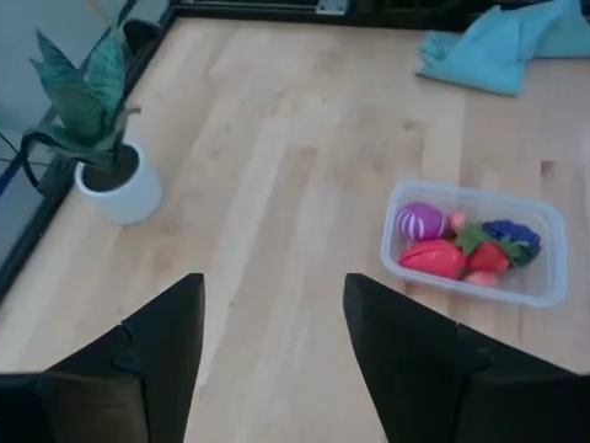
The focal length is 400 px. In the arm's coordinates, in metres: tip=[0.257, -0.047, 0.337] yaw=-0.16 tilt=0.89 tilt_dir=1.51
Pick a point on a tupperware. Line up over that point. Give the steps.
Tupperware: pixel (472, 240)
Where the gripper would land: (293, 414)
Offset right in the image: about 0.204 m
Offset up in the image: about 0.162 m
Image right, in the arm's axes = (cos(yaw), sin(yaw)) = (cos(-0.16), sin(-0.16)) = (0.987, -0.159)
Image up, in the arm's axes = (-sin(yaw), cos(yaw)) = (0.159, 0.987)
Move = offset right * image right + offset up * image up = 0.204 * (0.987, -0.159) + 0.162 * (0.159, 0.987) = (0.227, 0.127) m
Target = tip + move = (0.257, -0.047) + (0.227, 0.127) = (0.484, 0.080) m
Length of the move = sqrt(0.227^2 + 0.127^2) = 0.260 m
Lined up to begin with (within 0.02 m)? 0.260 >= 0.02, so no
